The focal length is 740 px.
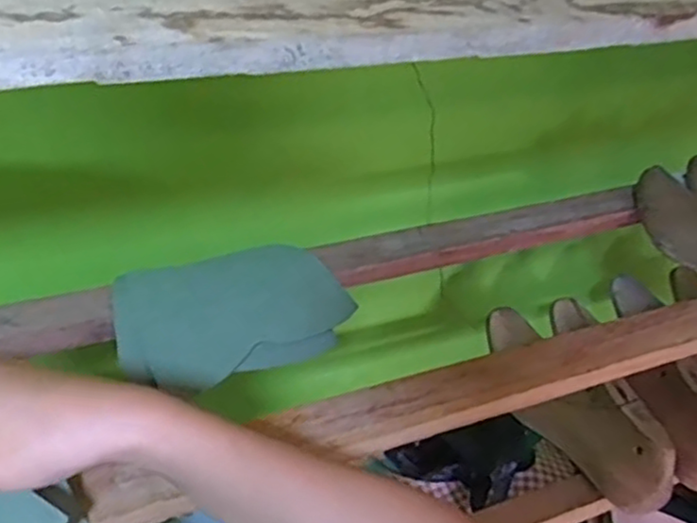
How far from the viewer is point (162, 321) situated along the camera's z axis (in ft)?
1.73

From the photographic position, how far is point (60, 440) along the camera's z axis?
12.17 inches

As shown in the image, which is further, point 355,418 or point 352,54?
point 355,418

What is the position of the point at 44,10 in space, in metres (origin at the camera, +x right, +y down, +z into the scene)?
(-0.119, -0.098, 0.289)

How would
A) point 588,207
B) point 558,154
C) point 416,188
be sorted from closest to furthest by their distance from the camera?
1. point 588,207
2. point 416,188
3. point 558,154

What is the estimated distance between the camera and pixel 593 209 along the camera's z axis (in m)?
0.70

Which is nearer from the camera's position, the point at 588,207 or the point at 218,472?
the point at 218,472

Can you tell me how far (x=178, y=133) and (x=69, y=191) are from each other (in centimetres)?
11.1

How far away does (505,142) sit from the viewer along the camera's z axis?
3.877 feet

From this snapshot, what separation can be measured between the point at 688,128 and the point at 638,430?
595 mm

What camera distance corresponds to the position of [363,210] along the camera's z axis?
81.3 cm

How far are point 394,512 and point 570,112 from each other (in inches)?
32.30

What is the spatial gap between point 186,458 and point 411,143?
52.0cm

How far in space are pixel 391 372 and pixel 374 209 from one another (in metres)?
0.27

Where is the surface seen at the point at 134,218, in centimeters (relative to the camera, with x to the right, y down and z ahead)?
(-20.5, -4.1, 70.7)

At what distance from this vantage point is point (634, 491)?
651 millimetres

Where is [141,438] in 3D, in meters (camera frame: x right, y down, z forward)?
(-0.090, 0.077, 0.319)

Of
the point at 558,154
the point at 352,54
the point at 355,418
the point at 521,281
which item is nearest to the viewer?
the point at 352,54

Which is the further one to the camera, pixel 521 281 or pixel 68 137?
pixel 521 281

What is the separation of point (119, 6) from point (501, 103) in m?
0.83

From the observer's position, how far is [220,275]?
564 mm

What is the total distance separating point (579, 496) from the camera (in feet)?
2.21

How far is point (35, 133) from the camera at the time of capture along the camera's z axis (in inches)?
24.10
